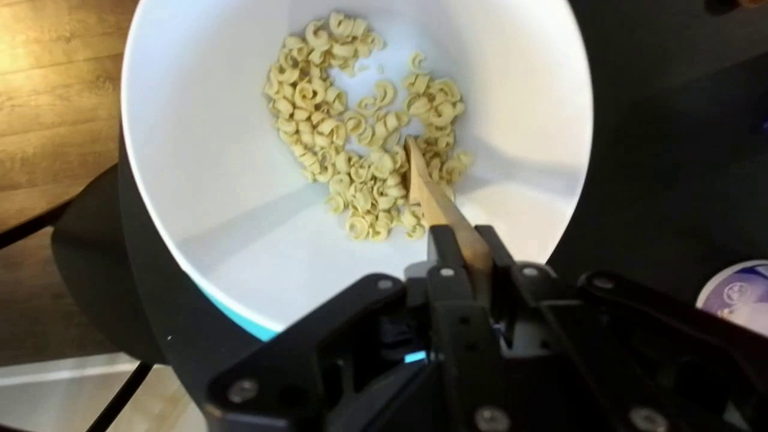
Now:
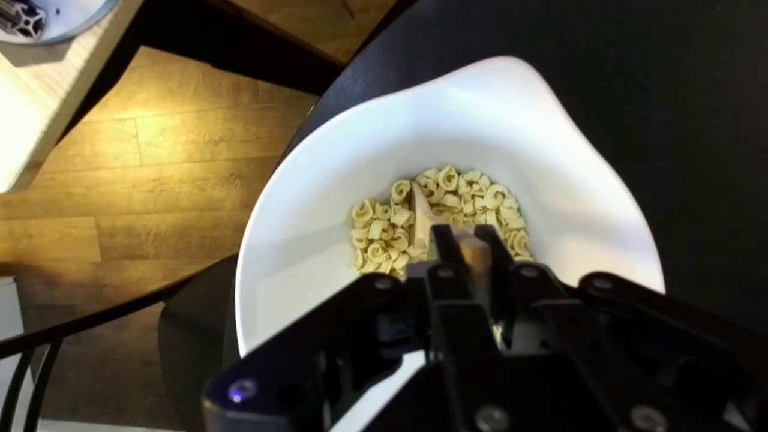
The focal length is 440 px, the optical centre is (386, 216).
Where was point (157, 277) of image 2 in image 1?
[40, 206]
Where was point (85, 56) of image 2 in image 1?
out of view
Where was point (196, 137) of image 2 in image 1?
[39, 34]
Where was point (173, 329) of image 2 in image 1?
[71, 253]
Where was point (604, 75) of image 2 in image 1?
out of view
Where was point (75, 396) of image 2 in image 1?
out of view
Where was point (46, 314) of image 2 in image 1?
out of view
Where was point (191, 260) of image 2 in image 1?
[76, 181]
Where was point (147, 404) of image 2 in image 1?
[71, 337]
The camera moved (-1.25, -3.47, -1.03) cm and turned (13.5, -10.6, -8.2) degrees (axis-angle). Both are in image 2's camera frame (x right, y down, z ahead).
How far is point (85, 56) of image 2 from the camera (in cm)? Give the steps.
Same point in image 1: out of view, so can't triangulate
Estimated depth ≈ 37.0 cm
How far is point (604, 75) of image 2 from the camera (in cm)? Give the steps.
Same point in image 1: out of view, so can't triangulate
Estimated depth ≈ 39.0 cm
